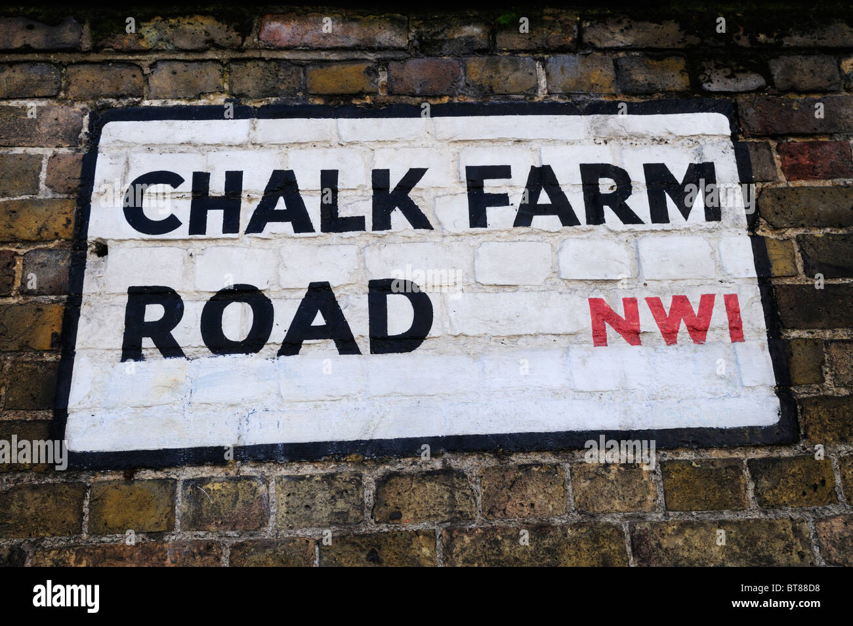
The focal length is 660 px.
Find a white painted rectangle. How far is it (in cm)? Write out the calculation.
Location: (460, 270)
Edge pixels: (86, 291), (756, 281)
Size in pixels = √((756 - 86)² + (291 - 281)²) = 670 px
Physical size ≈ 85.0 cm
Depth = focal length · physical size / size in pixels = 660 · 85.0 / 670 = 83.7 cm
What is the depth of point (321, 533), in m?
0.78
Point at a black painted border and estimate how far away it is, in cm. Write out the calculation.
Location: (436, 441)
Edge pixels: (73, 293), (773, 308)
Size in pixels = √((773 - 73)² + (308 - 293)²) = 700 px
Physical size ≈ 85.8 cm
Depth = focal length · physical size / size in pixels = 660 · 85.8 / 700 = 80.9 cm
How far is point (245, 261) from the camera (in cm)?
84.5
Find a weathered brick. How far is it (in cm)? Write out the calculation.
Location: (133, 554)
Edge pixels: (33, 558), (220, 552)
Size in pixels = √((220 - 33)² + (558 - 552)²) = 187 px
Physical size ≈ 21.9 cm
Depth = focal length · physical size / size in pixels = 660 · 21.9 / 187 = 77.3 cm
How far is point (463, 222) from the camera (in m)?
0.86
